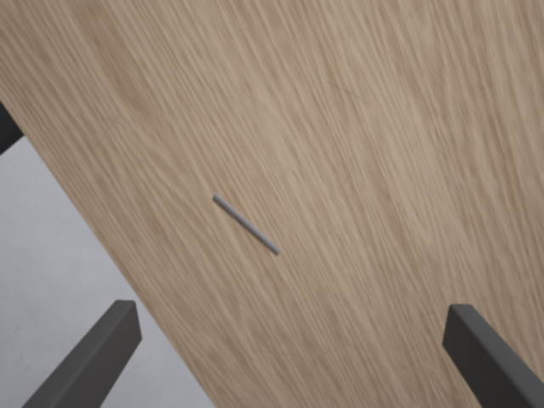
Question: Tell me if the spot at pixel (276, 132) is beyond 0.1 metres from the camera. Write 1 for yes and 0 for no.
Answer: 1

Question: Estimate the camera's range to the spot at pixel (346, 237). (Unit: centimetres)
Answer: About 25.0 centimetres

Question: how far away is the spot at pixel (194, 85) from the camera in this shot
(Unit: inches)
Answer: About 8.7 inches

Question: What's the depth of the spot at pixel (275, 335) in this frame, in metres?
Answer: About 0.279 metres

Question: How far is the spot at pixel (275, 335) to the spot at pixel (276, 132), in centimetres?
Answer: About 18.0 centimetres

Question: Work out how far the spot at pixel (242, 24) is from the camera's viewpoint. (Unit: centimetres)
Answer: About 20.9 centimetres

